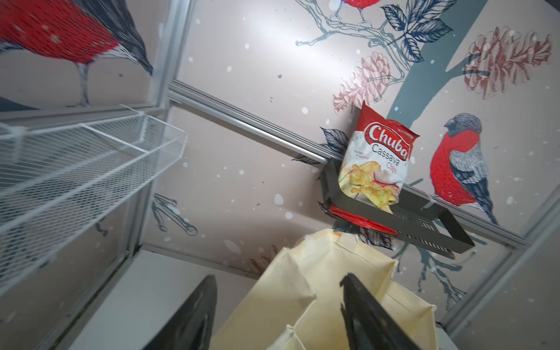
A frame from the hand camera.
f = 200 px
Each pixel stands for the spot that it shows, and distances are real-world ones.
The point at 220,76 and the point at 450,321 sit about one hundred twenty-one centimetres from each other.
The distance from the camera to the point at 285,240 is sixty-four centimetres.
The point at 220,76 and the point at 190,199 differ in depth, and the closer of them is the point at 220,76.
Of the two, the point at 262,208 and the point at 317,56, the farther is the point at 262,208.
